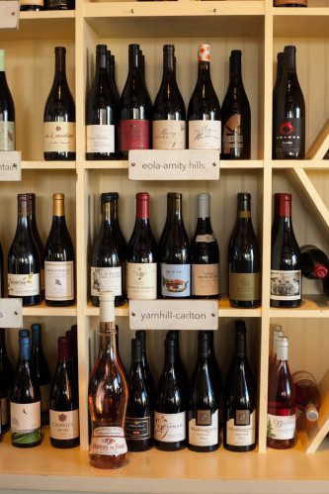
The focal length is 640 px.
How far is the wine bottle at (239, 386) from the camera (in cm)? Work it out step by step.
Opposite edges: (240, 320), (239, 452)
Actual size ≈ 30.3 cm
Apparent size = √((240 − 239)² + (452 − 320)²) = 132 px
Depth = focal length × actual size ÷ apparent size = 640 × 30.3 ÷ 132 = 146.9 cm
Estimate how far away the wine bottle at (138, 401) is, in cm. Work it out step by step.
Opposite edges: (138, 339), (138, 452)
Actual size ≈ 26.0 cm
Apparent size = 452 − 339 = 113 px
Depth = focal length × actual size ÷ apparent size = 640 × 26.0 ÷ 113 = 147.3 cm
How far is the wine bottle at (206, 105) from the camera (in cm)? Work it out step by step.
Opposite edges: (204, 43), (204, 149)
Actual size ≈ 25.5 cm
Apparent size = 149 − 43 = 106 px
Depth = focal length × actual size ÷ apparent size = 640 × 25.5 ÷ 106 = 154.0 cm
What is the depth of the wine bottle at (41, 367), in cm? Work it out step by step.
Opposite edges: (33, 323), (48, 422)
Actual size ≈ 25.0 cm
Apparent size = √((48 − 33)² + (422 − 323)²) = 100 px
Depth = focal length × actual size ÷ apparent size = 640 × 25.0 ÷ 100 = 160.0 cm
